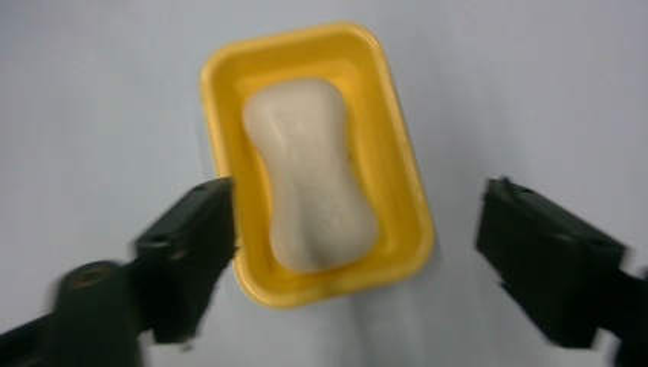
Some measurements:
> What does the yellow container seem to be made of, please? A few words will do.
Smooth, shiny plastic
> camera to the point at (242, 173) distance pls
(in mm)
Somewhere near 164 mm.
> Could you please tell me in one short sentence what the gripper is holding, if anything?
The gripper's jaws are open and don't appear to be holding anything.
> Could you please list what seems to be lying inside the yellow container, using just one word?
Soap
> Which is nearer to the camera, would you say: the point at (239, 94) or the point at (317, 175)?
The point at (317, 175), by the look of it.
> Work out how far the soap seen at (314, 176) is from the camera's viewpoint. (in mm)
Its depth is about 149 mm.
